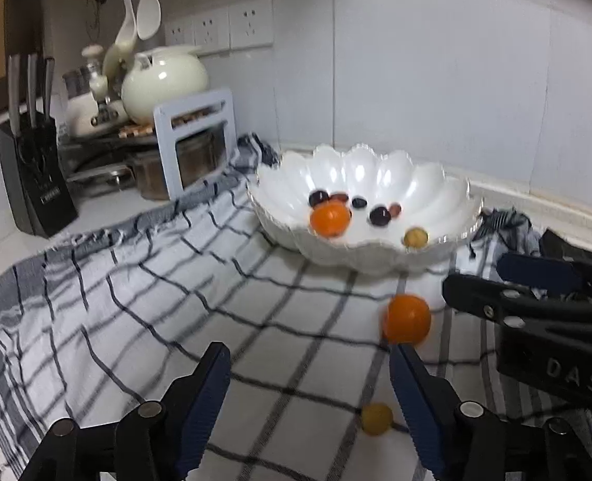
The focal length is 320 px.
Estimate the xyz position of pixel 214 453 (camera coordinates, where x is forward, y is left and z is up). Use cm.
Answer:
(17.5, 5.7, -14.2)

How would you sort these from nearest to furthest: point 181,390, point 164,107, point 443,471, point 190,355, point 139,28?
1. point 443,471
2. point 181,390
3. point 190,355
4. point 164,107
5. point 139,28

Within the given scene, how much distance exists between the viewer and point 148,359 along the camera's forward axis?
0.24 meters

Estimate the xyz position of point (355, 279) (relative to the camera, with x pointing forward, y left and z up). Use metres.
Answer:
(0.327, -0.062, -0.040)

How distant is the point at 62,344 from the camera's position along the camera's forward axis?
0.825ft

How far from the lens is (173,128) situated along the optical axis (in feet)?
1.41

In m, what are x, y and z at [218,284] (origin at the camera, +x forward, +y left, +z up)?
(0.325, 0.081, -0.045)

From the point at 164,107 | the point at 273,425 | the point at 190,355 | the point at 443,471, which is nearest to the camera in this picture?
the point at 443,471

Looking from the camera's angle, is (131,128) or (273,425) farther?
(131,128)

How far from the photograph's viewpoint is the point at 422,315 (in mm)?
231

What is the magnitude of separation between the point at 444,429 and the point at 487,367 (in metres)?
0.19

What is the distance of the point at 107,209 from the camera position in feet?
1.72

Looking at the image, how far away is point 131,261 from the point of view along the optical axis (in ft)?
1.21

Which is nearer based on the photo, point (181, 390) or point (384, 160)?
point (181, 390)

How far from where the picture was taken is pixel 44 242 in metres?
0.44

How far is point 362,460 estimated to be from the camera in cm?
16.8

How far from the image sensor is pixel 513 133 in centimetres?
38.5

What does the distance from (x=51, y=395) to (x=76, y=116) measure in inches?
20.41

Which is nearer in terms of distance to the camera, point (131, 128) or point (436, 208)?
point (436, 208)

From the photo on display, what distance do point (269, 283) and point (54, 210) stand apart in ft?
1.45

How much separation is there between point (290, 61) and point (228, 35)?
0.445 ft

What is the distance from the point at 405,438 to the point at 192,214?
398mm

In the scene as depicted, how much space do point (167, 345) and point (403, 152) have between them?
42.1 cm
